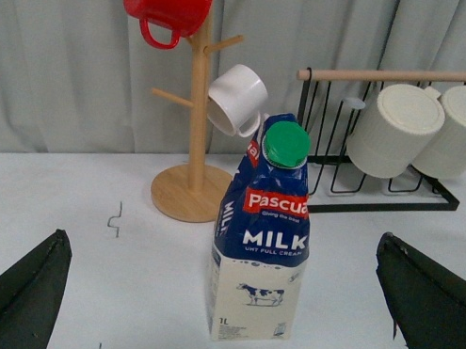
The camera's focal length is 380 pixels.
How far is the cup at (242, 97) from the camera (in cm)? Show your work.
True size ≈ 8.3 cm
Edges: (215, 125), (260, 80)
Apparent size = √((260 − 215)² + (125 − 80)²) = 64 px
Distance from the camera = focal length × true size / apparent size = 380 × 8.3 / 64 = 49.3 cm
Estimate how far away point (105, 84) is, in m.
0.540
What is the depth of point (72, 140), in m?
0.607
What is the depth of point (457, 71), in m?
0.479
